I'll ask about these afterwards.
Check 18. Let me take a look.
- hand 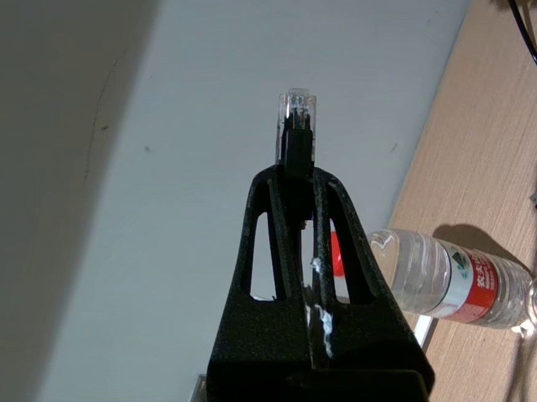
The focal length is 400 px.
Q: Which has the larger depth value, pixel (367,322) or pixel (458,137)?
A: pixel (458,137)
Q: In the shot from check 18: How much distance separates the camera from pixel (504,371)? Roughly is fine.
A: 35 centimeters
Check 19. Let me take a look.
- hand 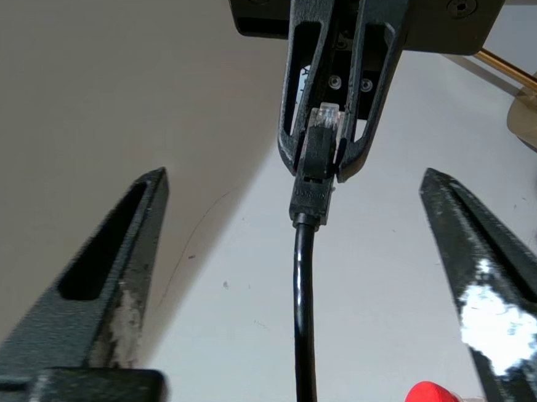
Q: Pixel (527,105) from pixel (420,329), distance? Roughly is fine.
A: 32 centimeters
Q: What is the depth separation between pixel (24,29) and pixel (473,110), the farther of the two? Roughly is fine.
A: 8 centimeters
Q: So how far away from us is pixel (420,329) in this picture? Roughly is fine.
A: 46 centimeters
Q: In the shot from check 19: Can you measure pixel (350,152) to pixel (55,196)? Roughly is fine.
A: 39 centimeters
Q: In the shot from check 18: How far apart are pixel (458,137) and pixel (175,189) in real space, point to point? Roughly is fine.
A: 34 centimeters
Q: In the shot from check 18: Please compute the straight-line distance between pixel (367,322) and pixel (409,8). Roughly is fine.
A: 52 centimeters
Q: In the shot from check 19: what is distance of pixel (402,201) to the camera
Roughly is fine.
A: 50 centimeters
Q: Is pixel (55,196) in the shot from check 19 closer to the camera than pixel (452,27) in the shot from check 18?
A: yes
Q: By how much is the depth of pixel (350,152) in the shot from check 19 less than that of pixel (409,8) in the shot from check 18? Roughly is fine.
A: 35 centimeters
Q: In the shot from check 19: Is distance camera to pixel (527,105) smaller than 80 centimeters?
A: yes
